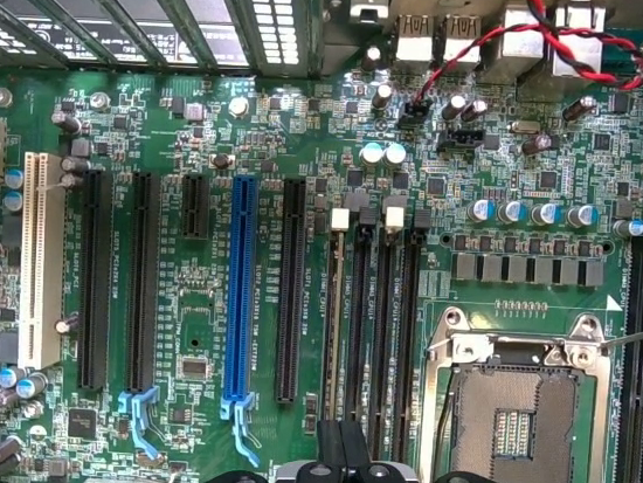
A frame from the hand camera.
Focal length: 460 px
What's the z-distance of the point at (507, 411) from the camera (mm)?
190 millimetres
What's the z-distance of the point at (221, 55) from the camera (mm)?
179 millimetres
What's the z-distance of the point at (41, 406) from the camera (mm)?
189 millimetres
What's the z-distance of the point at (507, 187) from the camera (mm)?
194 millimetres
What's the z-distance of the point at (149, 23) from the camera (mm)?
153 millimetres
